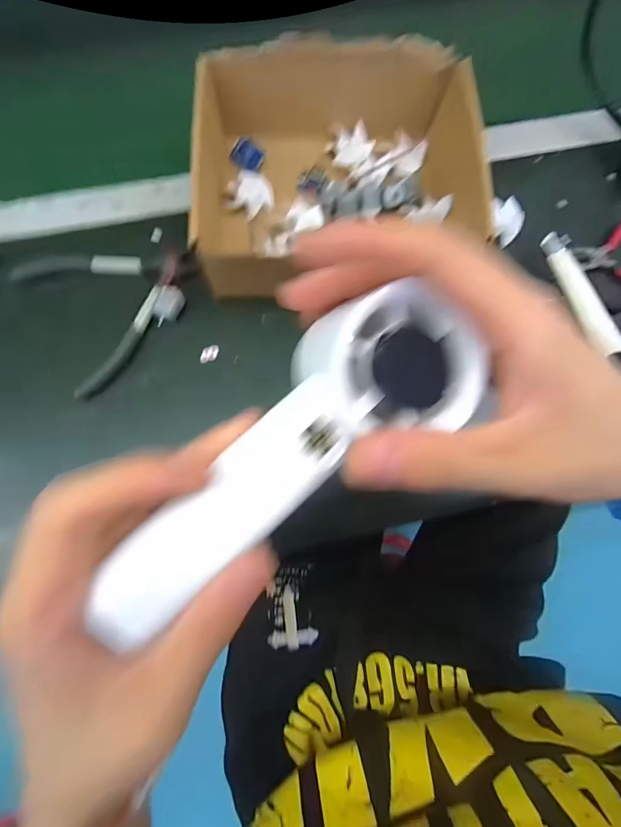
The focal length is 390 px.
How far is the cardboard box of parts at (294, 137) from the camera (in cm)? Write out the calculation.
Edges: (189, 166), (490, 166)
Physical span ≈ 25.2 cm
Span in pixels = 490 - 189 = 301 px
Depth = focal length · physical span / span in pixels = 390 · 25.2 / 301 = 32.7 cm
